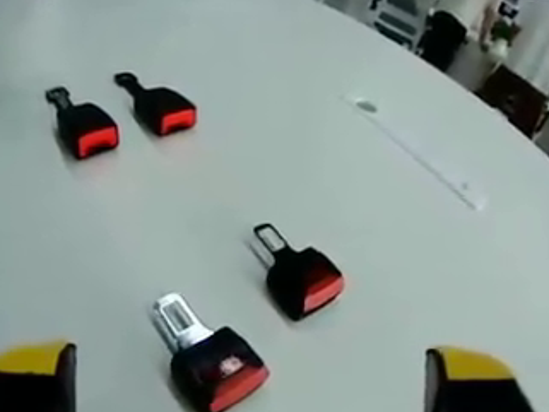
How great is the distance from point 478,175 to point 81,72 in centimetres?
65.9

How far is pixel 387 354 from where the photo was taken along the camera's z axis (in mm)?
274

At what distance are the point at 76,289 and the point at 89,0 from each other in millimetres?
766

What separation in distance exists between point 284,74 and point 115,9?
42.1 centimetres

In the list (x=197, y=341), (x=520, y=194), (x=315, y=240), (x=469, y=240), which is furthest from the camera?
(x=520, y=194)

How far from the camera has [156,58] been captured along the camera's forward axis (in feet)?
1.693

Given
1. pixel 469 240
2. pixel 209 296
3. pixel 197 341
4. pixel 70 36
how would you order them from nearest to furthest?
1. pixel 197 341
2. pixel 209 296
3. pixel 469 240
4. pixel 70 36

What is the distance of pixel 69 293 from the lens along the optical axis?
227 mm

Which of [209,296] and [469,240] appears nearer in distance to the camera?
[209,296]

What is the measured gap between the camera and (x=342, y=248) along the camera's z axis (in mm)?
345

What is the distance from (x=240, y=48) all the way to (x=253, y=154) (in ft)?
1.089

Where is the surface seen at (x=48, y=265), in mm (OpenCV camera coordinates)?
(-170, 48, 235)

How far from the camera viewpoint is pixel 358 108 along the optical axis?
58.9 centimetres

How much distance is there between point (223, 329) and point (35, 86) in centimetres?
40.4

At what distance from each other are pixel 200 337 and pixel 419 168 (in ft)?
1.347

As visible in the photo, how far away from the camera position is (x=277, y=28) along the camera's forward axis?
31.67 inches

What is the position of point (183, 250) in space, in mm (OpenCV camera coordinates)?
(-73, 37, 287)

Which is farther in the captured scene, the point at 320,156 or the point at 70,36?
the point at 70,36

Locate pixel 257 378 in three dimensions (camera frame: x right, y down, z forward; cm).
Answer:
(-0.8, 10.8, 20.8)

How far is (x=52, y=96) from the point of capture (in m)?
0.373

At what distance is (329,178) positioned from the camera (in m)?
0.417

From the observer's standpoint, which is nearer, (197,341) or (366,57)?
(197,341)

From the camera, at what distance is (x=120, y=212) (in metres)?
0.293
